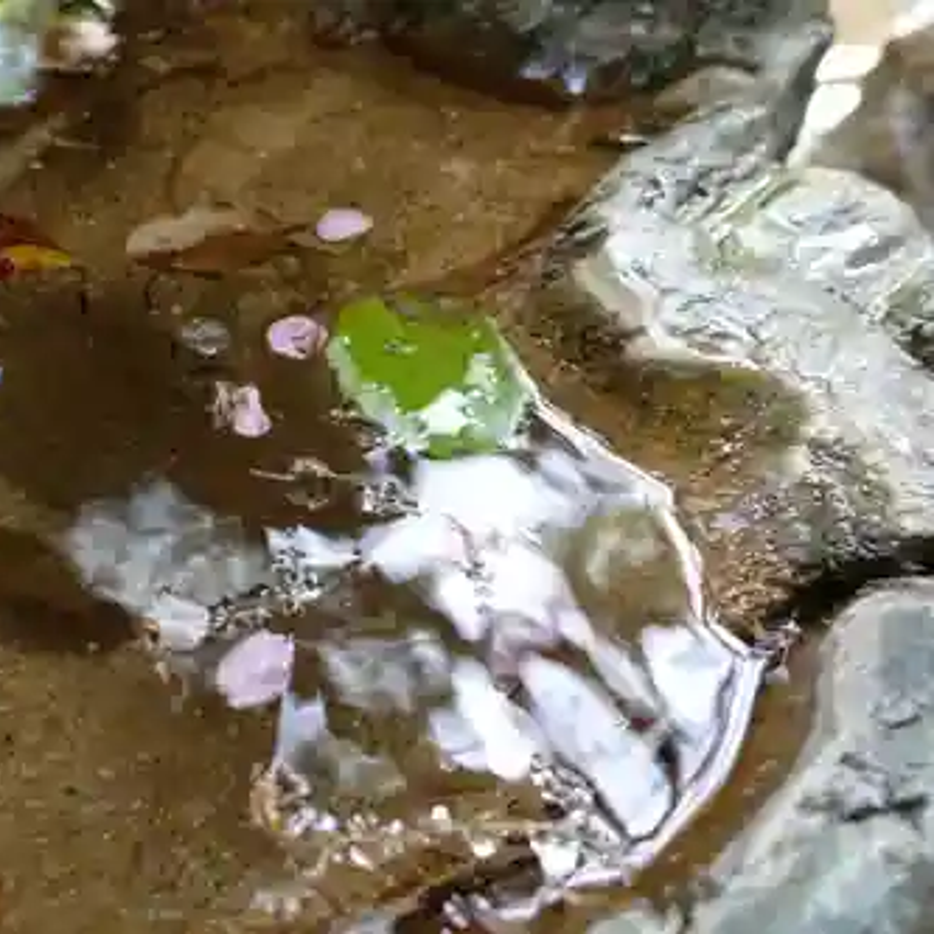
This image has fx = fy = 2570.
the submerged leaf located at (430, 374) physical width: 3.3 cm.
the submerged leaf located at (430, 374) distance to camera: 57.8 cm.
